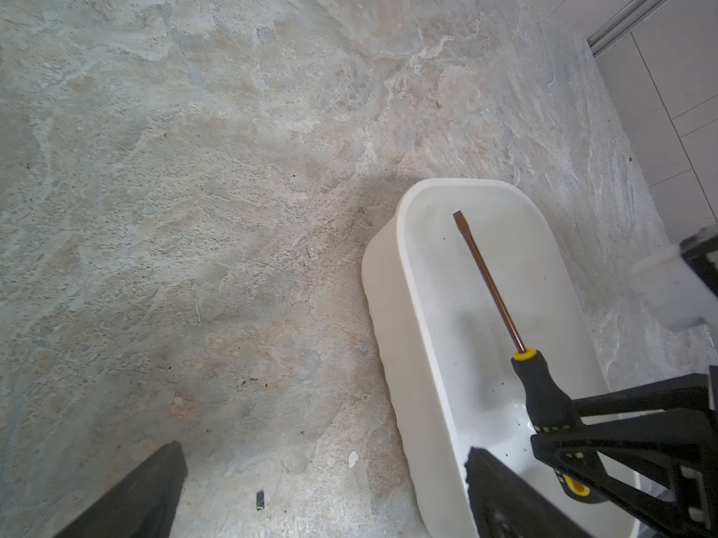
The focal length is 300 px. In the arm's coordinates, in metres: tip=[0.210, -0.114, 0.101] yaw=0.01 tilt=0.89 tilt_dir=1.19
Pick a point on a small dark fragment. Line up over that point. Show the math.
Small dark fragment: at (259, 498)
Spot straight below the gripper: (261, 413)
Gap right in the image ~ 0.003 m
Gap up in the image ~ -0.043 m
Image right, in the arm's axes = (cos(yaw), sin(yaw)) = (cos(0.01), sin(0.01)) = (1.000, 0.010)
Image up, in the arm's axes = (-sin(yaw), cos(yaw)) = (-0.010, 1.000)
Move = gap right * image right + gap up * image up = 0.003 * (1.000, 0.010) + (-0.043) * (-0.010, 1.000) = (0.003, -0.043) m
Goal = tip + move = (0.210, -0.114) + (0.003, -0.043) = (0.213, -0.157) m
Distance to move = sqrt(0.003**2 + (-0.043)**2) = 0.043 m
Lined up before moving (within 0.02 m)? 0.043 >= 0.02, so no
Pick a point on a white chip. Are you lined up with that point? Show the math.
White chip: at (352, 458)
Spot straight below the gripper: (261, 413)
Gap right in the image ~ 0.064 m
Gap up in the image ~ -0.030 m
Image right, in the arm's axes = (cos(yaw), sin(yaw)) = (cos(0.01), sin(0.01)) = (1.000, 0.010)
Image up, in the arm's axes = (-sin(yaw), cos(yaw)) = (-0.010, 1.000)
Move = gap right * image right + gap up * image up = 0.064 * (1.000, 0.010) + (-0.030) * (-0.010, 1.000) = (0.064, -0.029) m
Goal = tip + move = (0.210, -0.114) + (0.064, -0.029) = (0.274, -0.143) m
Distance to move = sqrt(0.064**2 + (-0.029)**2) = 0.070 m
Lined up (within 0.02 m)? 0.070 >= 0.02, so no
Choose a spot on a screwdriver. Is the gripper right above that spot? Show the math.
Screwdriver: at (537, 387)
Spot straight below the gripper: (261, 413)
Gap right in the image ~ 0.172 m
Gap up in the image ~ 0.012 m
Image right, in the arm's axes = (cos(yaw), sin(yaw)) = (cos(0.01), sin(0.01)) = (1.000, 0.010)
Image up, in the arm's axes = (-sin(yaw), cos(yaw)) = (-0.010, 1.000)
Move = gap right * image right + gap up * image up = 0.172 * (1.000, 0.010) + 0.012 * (-0.010, 1.000) = (0.172, 0.014) m
Goal = tip + move = (0.210, -0.114) + (0.172, 0.014) = (0.382, -0.100) m
Distance to move = sqrt(0.172**2 + 0.014**2) = 0.173 m
Lined up (within 0.02 m)? 0.173 >= 0.02, so no
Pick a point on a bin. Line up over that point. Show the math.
Bin: at (384, 288)
Spot straight below the gripper: (261, 413)
Gap right in the image ~ 0.069 m
Gap up in the image ~ 0.071 m
Image right, in the arm's axes = (cos(yaw), sin(yaw)) = (cos(0.01), sin(0.01)) = (1.000, 0.010)
Image up, in the arm's axes = (-sin(yaw), cos(yaw)) = (-0.010, 1.000)
Move = gap right * image right + gap up * image up = 0.069 * (1.000, 0.010) + 0.071 * (-0.010, 1.000) = (0.068, 0.072) m
Goal = tip + move = (0.210, -0.114) + (0.068, 0.072) = (0.278, -0.042) m
Distance to move = sqrt(0.068**2 + 0.072**2) = 0.099 m
Lined up before moving (within 0.02 m)? 0.099 >= 0.02, so no
